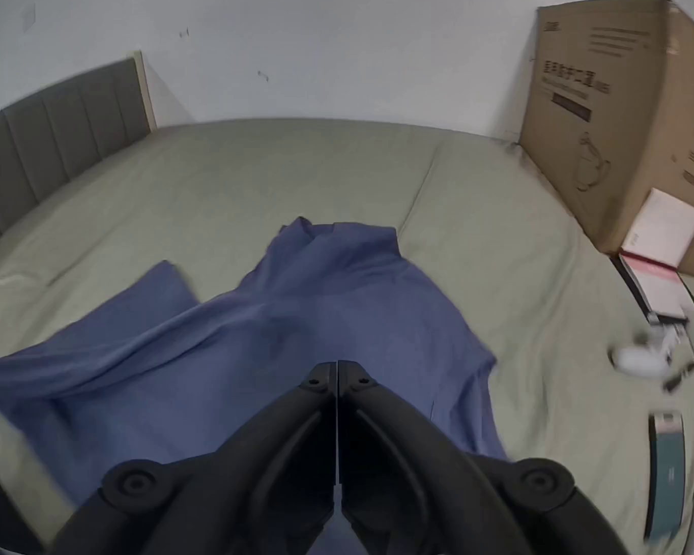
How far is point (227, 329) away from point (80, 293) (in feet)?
0.91

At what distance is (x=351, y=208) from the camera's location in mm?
475

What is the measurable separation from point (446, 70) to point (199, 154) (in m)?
0.80

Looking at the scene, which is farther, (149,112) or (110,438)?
(149,112)

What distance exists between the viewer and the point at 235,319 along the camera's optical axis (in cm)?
29.6

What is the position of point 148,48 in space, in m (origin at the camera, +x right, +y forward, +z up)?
(-0.825, 0.741, 0.932)

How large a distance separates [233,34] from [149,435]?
1.14 meters

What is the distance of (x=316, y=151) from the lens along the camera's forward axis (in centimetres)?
65.9

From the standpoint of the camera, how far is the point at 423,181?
0.56 m

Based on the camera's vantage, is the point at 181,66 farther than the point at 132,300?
Yes

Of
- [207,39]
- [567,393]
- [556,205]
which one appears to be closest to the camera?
[567,393]

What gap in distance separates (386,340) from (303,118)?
88.1cm

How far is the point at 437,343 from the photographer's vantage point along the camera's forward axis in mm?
288

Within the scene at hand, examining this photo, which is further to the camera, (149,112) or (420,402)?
(149,112)

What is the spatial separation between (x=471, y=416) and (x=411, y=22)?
990 mm

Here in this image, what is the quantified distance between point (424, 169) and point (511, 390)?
0.50 m

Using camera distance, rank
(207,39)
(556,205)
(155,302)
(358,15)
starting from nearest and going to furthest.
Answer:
(155,302)
(556,205)
(358,15)
(207,39)

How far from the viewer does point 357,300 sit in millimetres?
322

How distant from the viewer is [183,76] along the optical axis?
837 millimetres

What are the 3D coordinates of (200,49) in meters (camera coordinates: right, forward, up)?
(-0.546, 0.754, 0.843)

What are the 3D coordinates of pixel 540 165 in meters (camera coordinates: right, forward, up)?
(0.566, 0.673, 0.307)

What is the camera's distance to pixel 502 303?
0.33 metres

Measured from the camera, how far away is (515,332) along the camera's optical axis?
30.1 centimetres
